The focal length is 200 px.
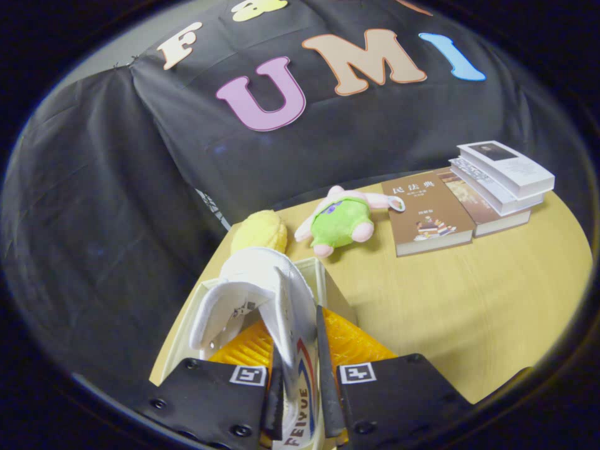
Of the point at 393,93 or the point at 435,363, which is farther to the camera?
the point at 393,93

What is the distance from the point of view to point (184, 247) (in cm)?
73.3

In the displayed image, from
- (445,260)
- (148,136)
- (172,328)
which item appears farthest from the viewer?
(148,136)

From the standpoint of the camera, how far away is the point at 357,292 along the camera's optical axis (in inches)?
13.33

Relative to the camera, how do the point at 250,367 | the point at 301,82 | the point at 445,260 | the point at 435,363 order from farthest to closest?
1. the point at 301,82
2. the point at 445,260
3. the point at 435,363
4. the point at 250,367

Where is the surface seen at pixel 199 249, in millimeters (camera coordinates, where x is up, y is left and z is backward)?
(-117, 433, -799)

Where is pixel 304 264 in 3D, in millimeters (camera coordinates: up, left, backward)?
(-49, -4, -219)

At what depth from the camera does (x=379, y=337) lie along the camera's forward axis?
255 mm

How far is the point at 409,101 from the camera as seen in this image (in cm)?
50.2

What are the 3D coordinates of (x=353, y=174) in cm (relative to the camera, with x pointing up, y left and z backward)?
(22.4, -20.2, -74.3)

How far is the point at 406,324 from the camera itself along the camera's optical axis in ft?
0.828

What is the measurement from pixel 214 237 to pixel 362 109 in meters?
0.865

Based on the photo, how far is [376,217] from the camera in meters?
0.469

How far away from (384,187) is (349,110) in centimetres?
34.2

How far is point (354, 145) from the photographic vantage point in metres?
0.669

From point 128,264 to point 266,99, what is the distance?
0.802m

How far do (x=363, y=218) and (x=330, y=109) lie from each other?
1.621ft

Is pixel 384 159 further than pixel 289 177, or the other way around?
pixel 289 177

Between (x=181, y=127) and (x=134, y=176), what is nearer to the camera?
(x=134, y=176)

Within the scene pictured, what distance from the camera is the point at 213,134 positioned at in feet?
2.284

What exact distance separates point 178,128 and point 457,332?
1.114m

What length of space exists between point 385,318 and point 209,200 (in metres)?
0.893

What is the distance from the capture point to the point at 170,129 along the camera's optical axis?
670mm
